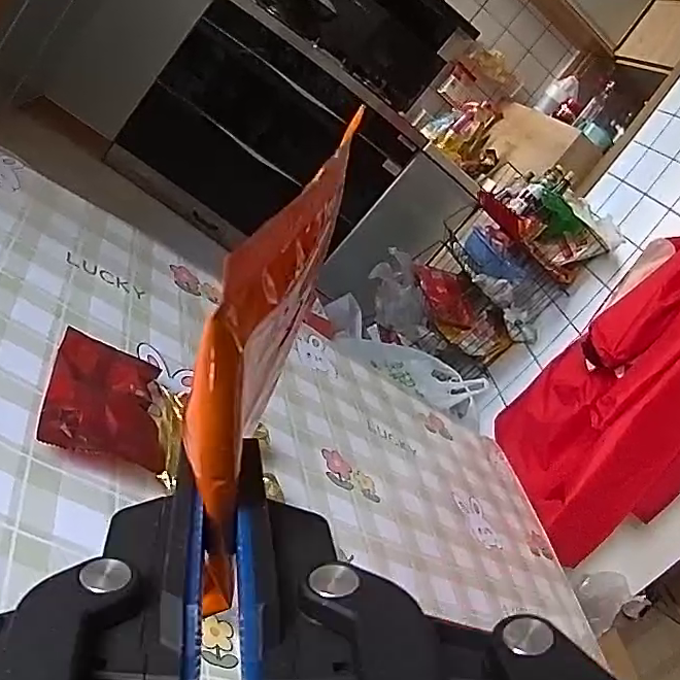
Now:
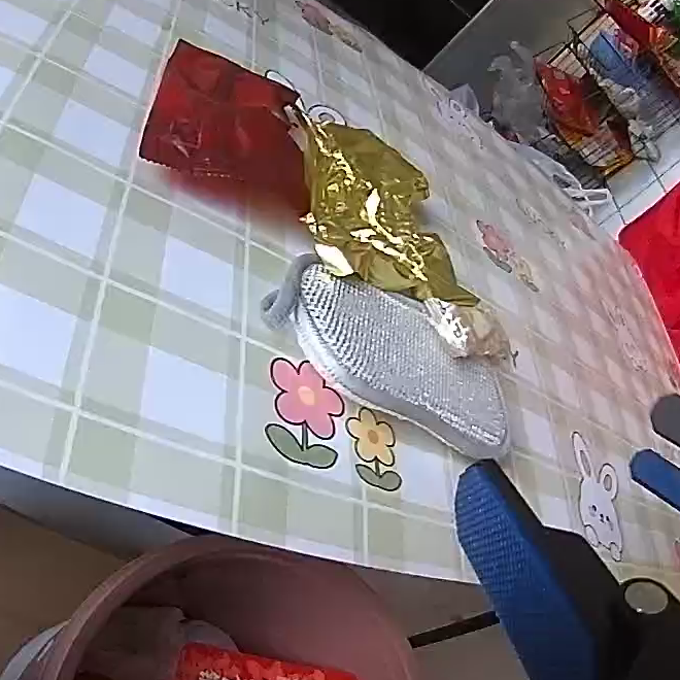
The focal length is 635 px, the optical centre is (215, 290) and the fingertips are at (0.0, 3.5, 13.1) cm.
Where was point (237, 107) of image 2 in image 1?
[108, 392]
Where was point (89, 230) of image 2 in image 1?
[3, 494]
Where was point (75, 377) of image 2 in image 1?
out of view
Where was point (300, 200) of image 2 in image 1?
[156, 462]
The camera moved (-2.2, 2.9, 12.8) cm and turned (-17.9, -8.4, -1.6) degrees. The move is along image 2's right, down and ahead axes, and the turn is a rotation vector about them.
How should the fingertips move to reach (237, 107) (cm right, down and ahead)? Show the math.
Match in image 1: (108, 392)
Lens distortion: too large to triangulate
Estimated depth ≈ 33.4 cm
Right of the camera ≈ 1.2 cm
Down from the camera ≈ -9.9 cm
From the fingertips = (right, down, depth) − fingertips = (1.2, -9.9, 33.4) − (0.0, 3.5, 13.1) = (1.2, -13.4, 20.3) cm
Is that point where the fingertips would close? no
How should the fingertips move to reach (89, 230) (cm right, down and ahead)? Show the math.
Match in image 1: (3, 494)
Lens distortion: too large to triangulate
Estimated depth ≈ 26.6 cm
Right of the camera = (x − centre x) × depth ÷ focal length = (89 − 215) × 26.6 ÷ 635 = -5.3 cm
Down from the camera = (y − centre y) × depth ÷ focal length = (230 − 290) × 26.6 ÷ 635 = -2.5 cm
From the fingertips = (right, down, depth) − fingertips = (-5.3, -2.5, 26.6) − (0.0, 3.5, 13.1) = (-5.3, -6.0, 13.5) cm
Is that point where the fingertips would close? no
